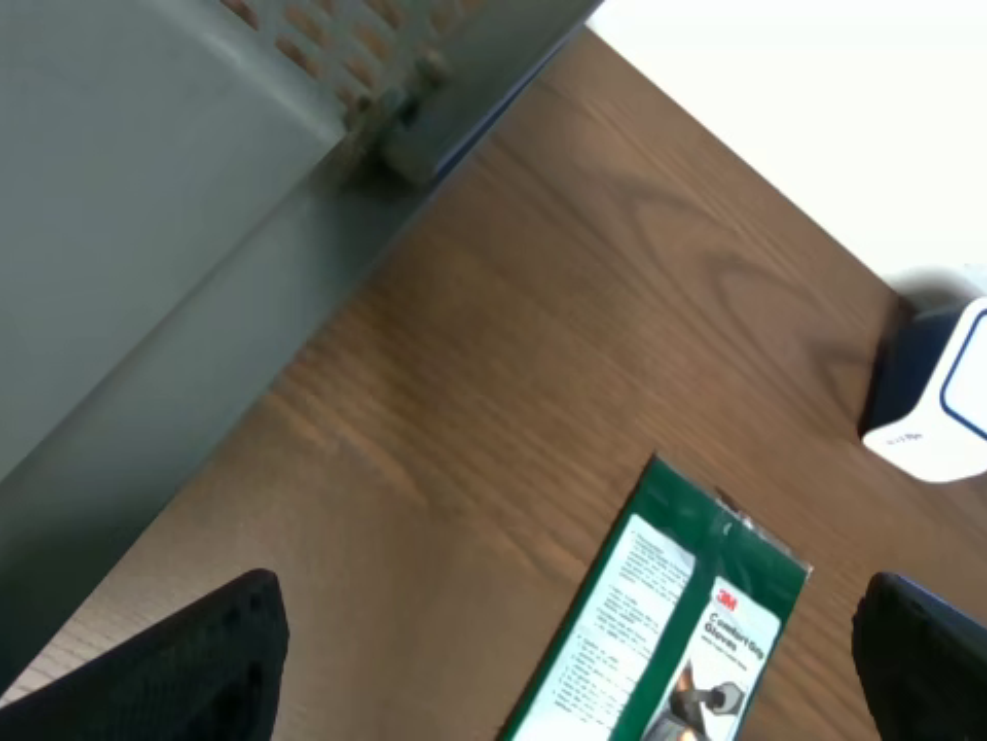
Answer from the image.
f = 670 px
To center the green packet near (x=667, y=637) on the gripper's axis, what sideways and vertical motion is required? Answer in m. right: 0.056, down: 0.248
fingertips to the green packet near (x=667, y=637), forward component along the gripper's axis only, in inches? 8.7
